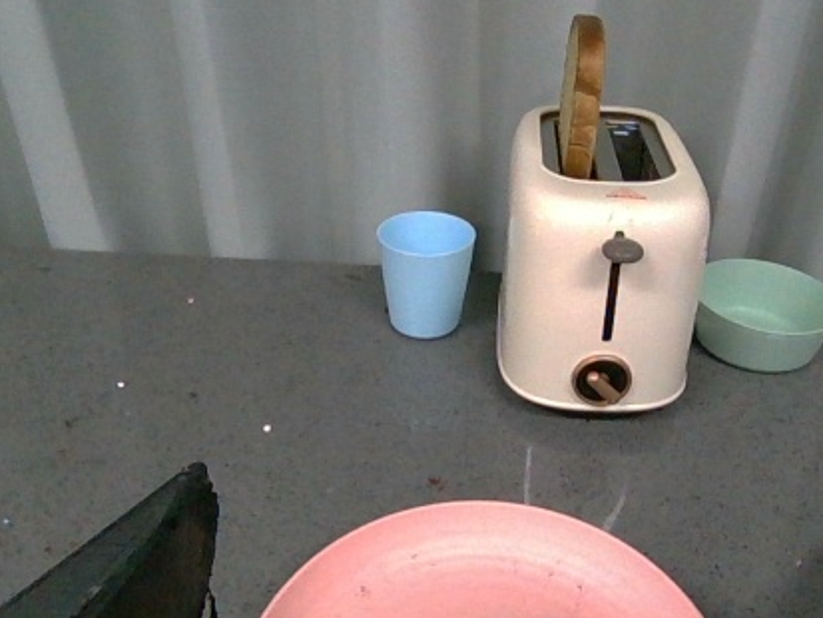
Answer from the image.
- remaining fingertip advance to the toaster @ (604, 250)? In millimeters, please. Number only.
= 357
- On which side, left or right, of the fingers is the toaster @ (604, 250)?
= right
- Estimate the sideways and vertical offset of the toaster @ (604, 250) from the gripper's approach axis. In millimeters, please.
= right by 72, down by 129
